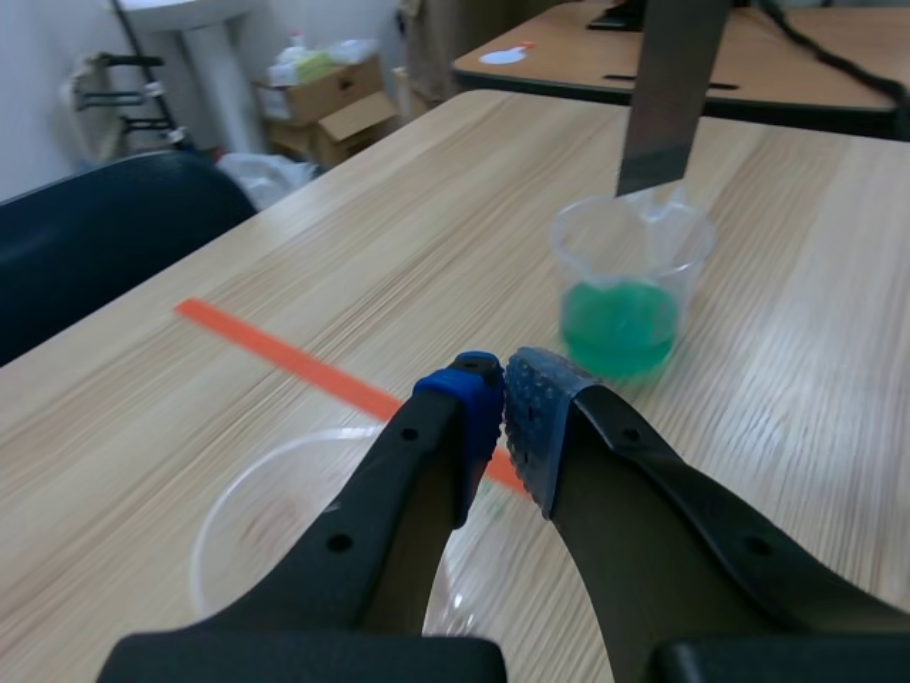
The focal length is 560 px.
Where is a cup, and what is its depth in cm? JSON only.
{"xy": [633, 252], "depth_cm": 38.3}
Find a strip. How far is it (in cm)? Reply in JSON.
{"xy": [304, 366], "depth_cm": 39.8}
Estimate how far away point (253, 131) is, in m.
2.394
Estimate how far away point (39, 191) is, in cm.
48.8
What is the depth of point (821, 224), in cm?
46.3
